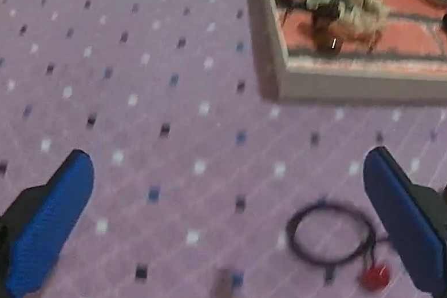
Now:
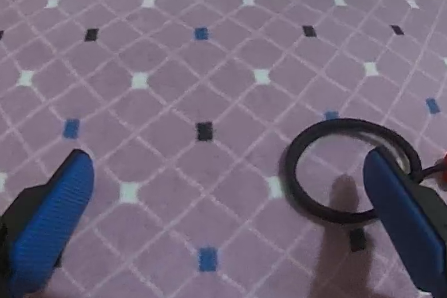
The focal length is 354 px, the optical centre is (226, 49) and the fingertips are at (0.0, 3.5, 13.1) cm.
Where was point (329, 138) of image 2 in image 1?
[319, 212]
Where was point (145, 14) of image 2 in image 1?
[201, 118]
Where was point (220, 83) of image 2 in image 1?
[252, 173]
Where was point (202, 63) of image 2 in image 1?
[241, 158]
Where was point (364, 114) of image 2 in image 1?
[345, 198]
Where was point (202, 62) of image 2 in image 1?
[241, 158]
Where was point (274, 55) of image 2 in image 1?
[289, 155]
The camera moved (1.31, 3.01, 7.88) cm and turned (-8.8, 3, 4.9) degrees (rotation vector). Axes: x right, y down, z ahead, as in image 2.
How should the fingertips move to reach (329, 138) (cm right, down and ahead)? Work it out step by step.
Match in image 1: (319, 212)
Lens distortion: too large to triangulate
Depth ≈ 13.3 cm
Right of the camera ≈ 4.1 cm
Down from the camera ≈ 3.6 cm
From the fingertips = (right, down, depth) − fingertips = (4.1, 3.6, 13.3) − (0.0, 3.5, 13.1) = (4.1, 0.1, 0.2) cm
If I closed now, would that point be between the fingertips? maybe
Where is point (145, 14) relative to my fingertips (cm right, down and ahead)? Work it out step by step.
Match in image 1: (201, 118)
Lens distortion: small
Without the rotation = (201, 118) rotated by (8.8, -3, -4.9) degrees = (187, 66)
Parallax in y = 66 − 14 = 52 px
Pixels from centre = 66 − 49 = 17 px
Depth = (focal length × move down − pixels from centre × move ahead) / parallax = (354 × 3.01 − 17 × 7.88) / 52 = (1065.54 − 133.96) / 52 = 931.58 / 52 = 17.9 cm
Right of the camera = (x − centre x) × depth / focal length = (145 − 226) × 17.9 / 354 = -4.1 cm
Down from the camera = (y − centre y) × depth / focal length = (14 − 49) × 17.9 / 354 = -1.8 cm
From the fingertips = (right, down, depth) − fingertips = (-4.1, -1.8, 17.9) − (0.0, 3.5, 13.1) = (-4.1, -5.3, 4.8) cm
If I closed now, would that point be between the fingertips? no
